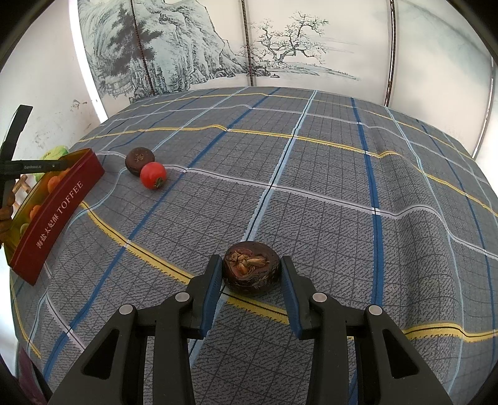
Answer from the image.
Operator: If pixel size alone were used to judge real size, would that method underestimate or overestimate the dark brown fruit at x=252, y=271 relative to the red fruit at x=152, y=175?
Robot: overestimate
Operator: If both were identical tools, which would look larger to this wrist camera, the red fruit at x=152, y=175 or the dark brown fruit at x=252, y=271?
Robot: the dark brown fruit
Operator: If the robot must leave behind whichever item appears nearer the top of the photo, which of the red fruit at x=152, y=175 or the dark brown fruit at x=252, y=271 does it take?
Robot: the dark brown fruit
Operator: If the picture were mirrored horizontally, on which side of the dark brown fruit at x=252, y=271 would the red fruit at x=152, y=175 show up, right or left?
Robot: right
